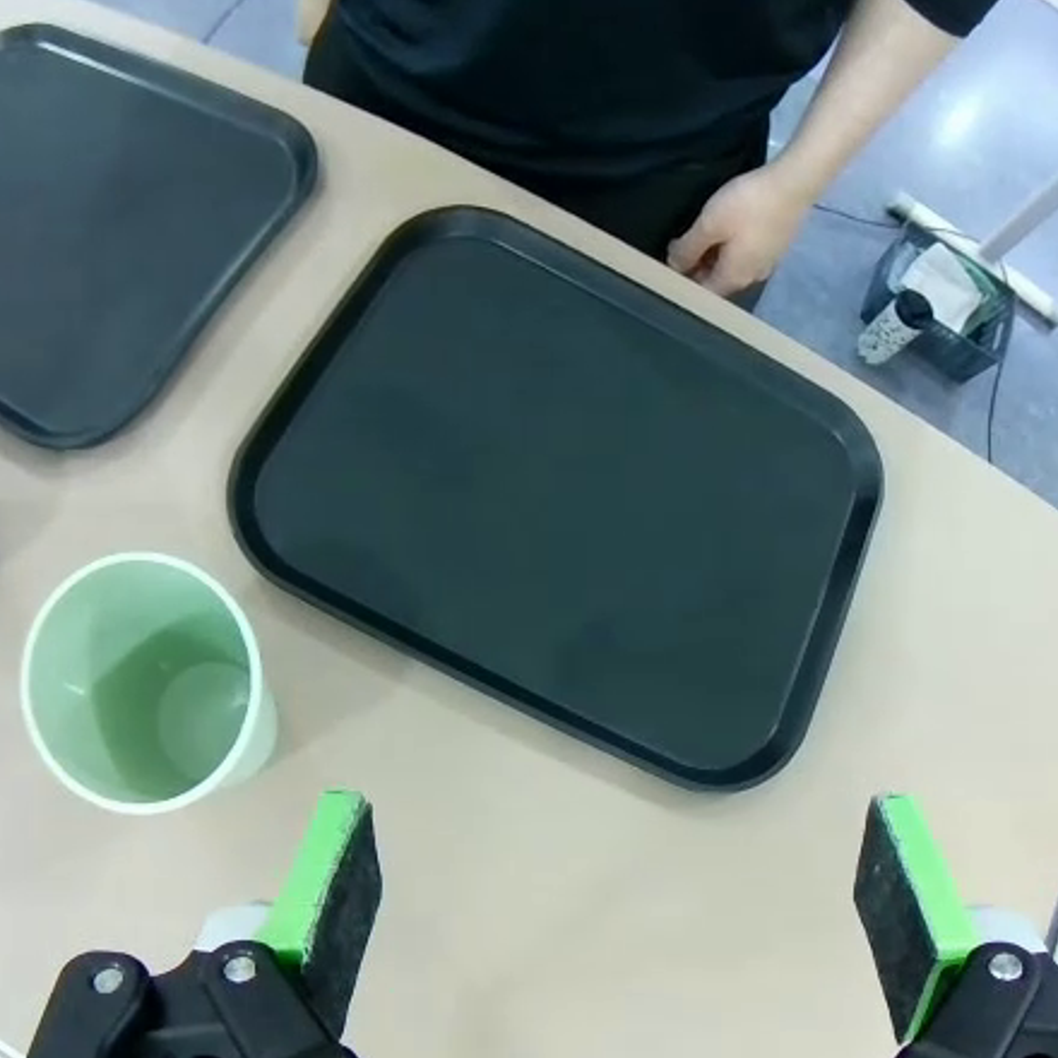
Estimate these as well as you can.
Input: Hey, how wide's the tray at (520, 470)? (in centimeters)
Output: 34.4
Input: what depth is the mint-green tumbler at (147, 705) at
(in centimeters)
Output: 35.5
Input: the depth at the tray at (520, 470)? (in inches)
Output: 18.8
